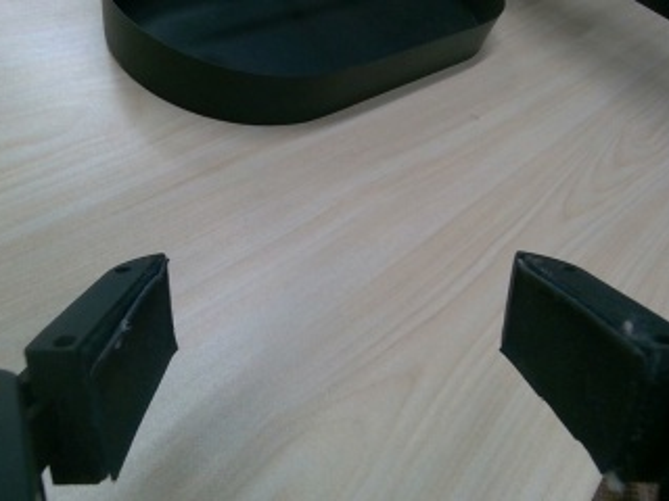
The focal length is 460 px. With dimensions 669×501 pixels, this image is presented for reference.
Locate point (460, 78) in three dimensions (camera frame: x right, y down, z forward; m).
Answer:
(0.084, -0.116, 0.313)

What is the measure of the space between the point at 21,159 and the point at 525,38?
376mm

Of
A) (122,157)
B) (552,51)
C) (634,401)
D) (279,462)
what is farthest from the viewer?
(552,51)

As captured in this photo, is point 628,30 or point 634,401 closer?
point 634,401

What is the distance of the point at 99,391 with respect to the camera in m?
0.065

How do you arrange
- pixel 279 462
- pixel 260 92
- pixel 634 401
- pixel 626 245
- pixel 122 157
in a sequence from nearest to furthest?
pixel 634 401
pixel 279 462
pixel 122 157
pixel 260 92
pixel 626 245

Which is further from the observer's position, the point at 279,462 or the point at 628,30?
the point at 628,30

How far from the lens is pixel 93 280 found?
15.5 cm

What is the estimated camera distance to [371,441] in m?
0.153

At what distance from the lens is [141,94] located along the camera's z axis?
0.213 metres

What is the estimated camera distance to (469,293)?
0.204m

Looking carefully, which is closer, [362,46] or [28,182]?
[28,182]

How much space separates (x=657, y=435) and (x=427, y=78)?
0.269 metres

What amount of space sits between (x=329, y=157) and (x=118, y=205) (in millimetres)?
103

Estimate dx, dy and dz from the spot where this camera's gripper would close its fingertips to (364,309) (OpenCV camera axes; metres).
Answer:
(0.012, 0.016, 0.069)

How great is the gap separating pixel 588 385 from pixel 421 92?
242 mm

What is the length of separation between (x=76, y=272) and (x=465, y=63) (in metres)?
0.287

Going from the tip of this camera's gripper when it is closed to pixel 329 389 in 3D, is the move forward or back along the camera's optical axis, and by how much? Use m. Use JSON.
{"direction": "forward", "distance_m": 0.045}

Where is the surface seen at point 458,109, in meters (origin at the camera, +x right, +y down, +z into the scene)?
(0.076, -0.088, 0.290)

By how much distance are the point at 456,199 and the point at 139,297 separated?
18.9 cm

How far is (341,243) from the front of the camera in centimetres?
19.9

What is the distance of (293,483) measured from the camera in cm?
13.8

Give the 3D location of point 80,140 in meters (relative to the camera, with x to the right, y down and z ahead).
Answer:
(-0.110, -0.048, 0.187)

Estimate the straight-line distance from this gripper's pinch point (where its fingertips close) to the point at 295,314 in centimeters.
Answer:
6.2

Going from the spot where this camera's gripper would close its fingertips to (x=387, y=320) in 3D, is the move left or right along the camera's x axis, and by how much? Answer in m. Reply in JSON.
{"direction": "right", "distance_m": 0.021}

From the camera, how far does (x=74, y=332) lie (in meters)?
0.065

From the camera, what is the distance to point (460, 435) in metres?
0.165
